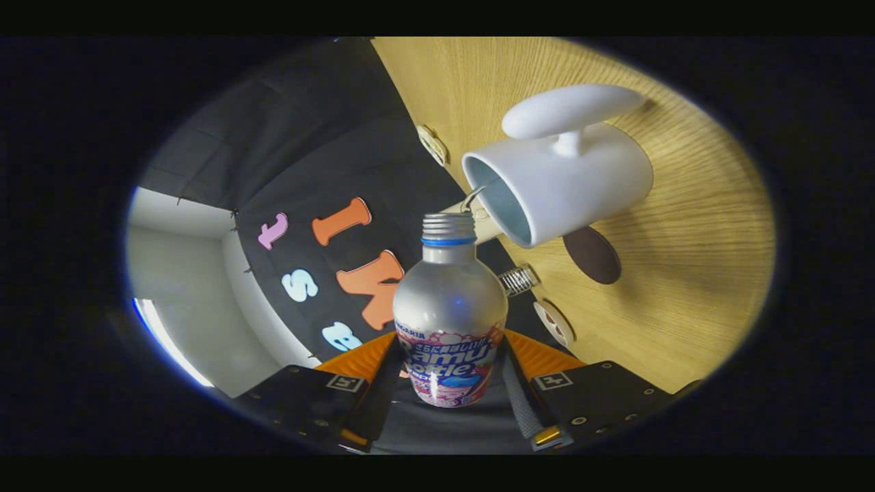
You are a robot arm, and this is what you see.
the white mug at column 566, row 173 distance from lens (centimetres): 6
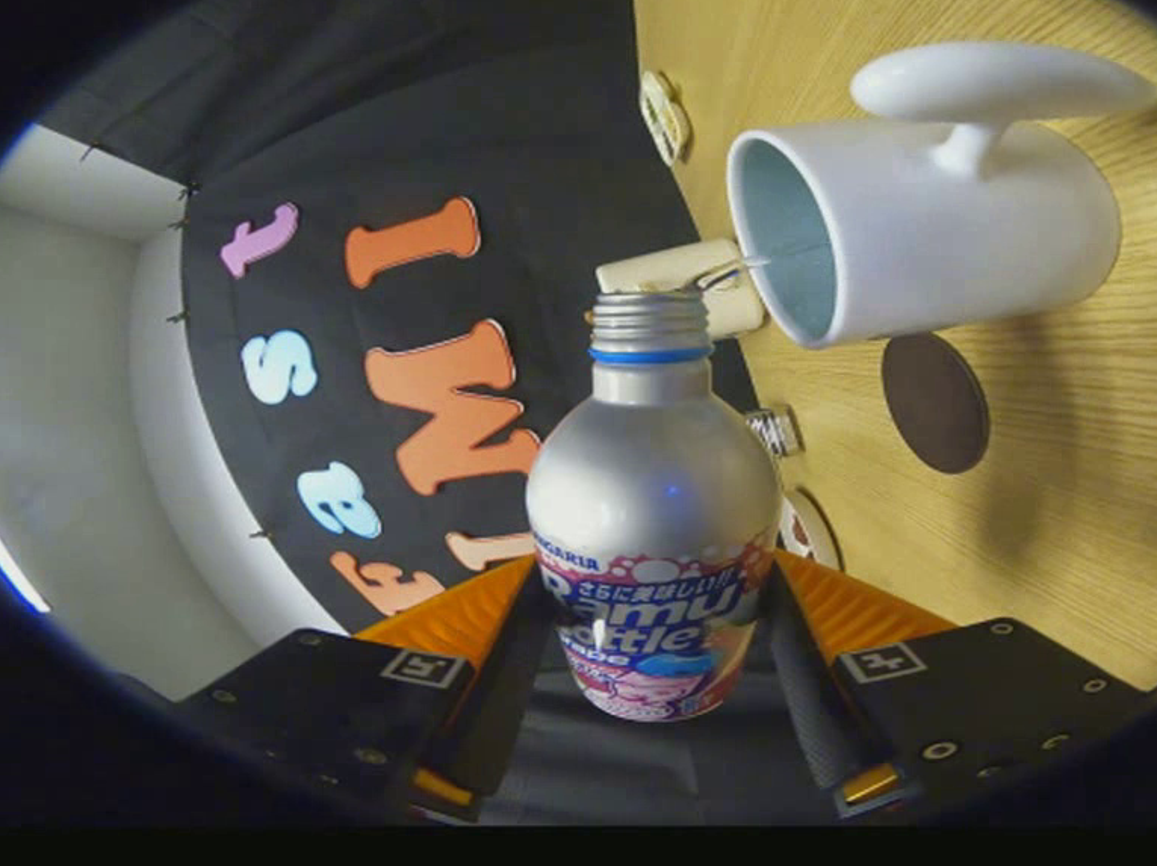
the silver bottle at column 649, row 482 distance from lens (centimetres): 10
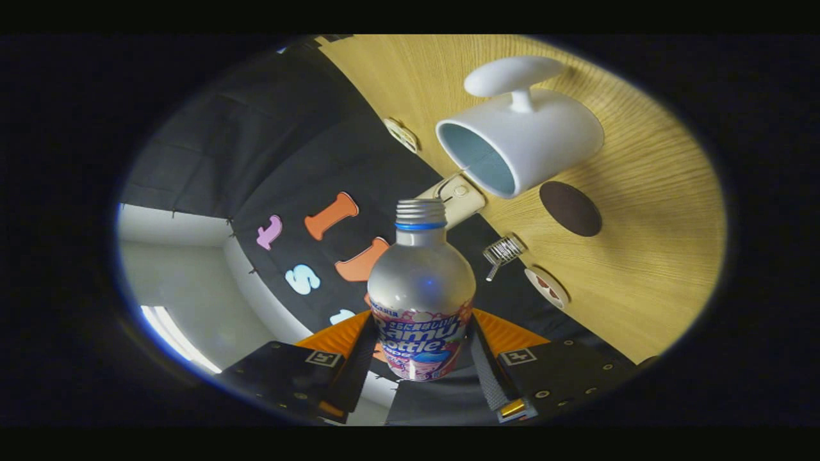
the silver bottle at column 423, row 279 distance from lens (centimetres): 10
